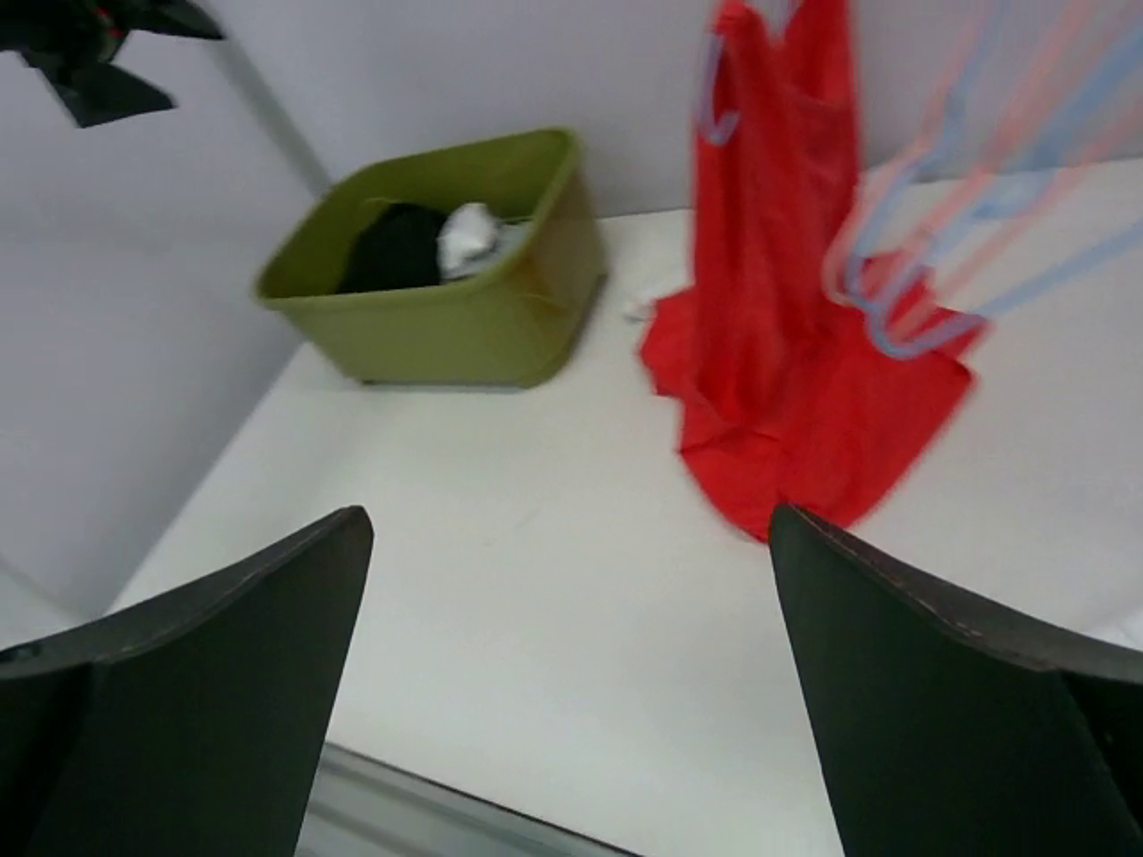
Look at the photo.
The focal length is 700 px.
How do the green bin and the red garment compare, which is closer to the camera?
The red garment
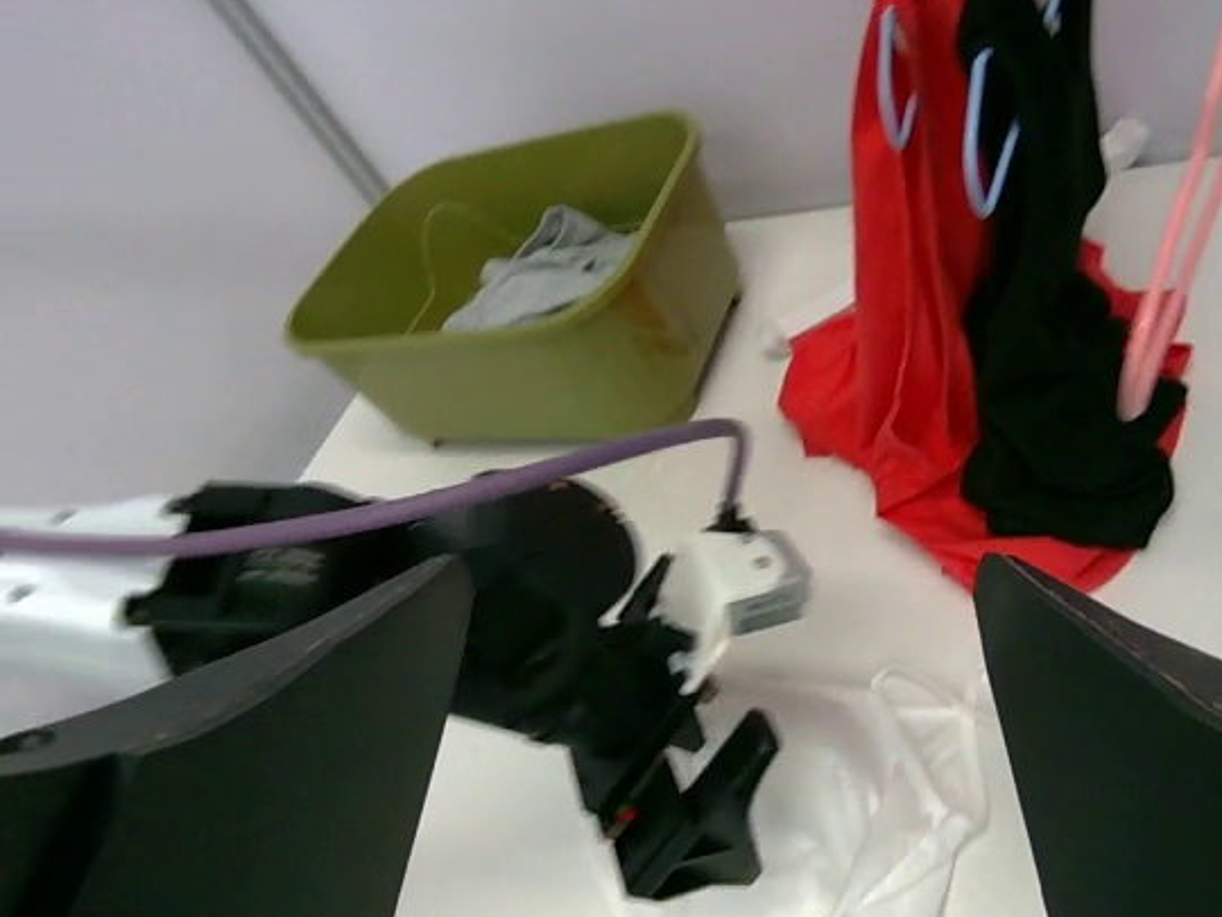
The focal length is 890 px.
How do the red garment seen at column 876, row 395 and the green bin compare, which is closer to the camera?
The red garment
